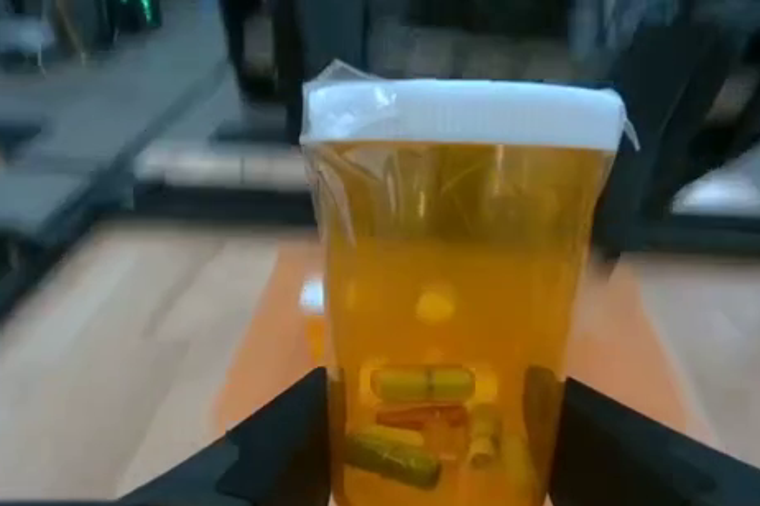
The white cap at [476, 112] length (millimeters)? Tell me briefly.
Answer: The overall length of the white cap at [476, 112] works out to 42 mm.
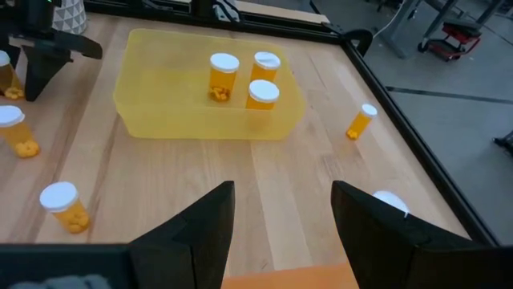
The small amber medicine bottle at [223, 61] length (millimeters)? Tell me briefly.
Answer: The overall length of the small amber medicine bottle at [223, 61] works out to 77 mm.
